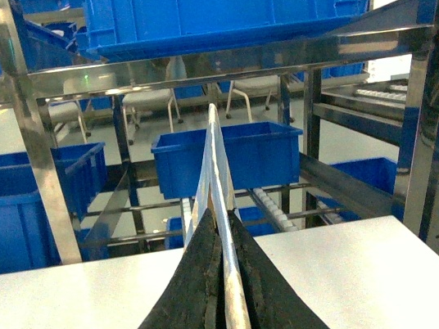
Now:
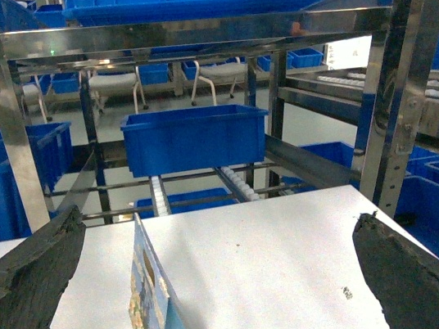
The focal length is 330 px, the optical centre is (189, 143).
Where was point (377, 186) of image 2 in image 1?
[425, 213]
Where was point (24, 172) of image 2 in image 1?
[53, 203]
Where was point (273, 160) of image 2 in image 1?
[310, 181]
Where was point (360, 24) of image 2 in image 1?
[398, 45]
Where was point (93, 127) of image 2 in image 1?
[126, 146]
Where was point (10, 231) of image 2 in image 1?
[43, 256]
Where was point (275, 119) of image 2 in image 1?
[311, 134]
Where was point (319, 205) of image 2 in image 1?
[358, 242]
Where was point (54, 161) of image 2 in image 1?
[87, 183]
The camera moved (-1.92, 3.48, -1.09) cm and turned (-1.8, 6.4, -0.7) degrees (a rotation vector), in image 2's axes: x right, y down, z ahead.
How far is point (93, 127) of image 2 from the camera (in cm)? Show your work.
Match in image 1: (126, 146)
Lens distortion: small
Without the rotation = (126, 146) rotated by (1.8, -6.4, 0.7) degrees = (87, 135)
Parallax in y = 135 − 127 = 8 px, too small to triangulate
Depth ≈ 124.9 cm
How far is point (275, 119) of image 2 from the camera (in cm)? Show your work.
Match in image 1: (311, 134)
Lens distortion: small
Without the rotation = (311, 134) rotated by (1.8, -6.4, 0.7) degrees = (271, 125)
Parallax in y = 125 − 119 = 6 px, too small to triangulate
Depth ≈ 134.2 cm
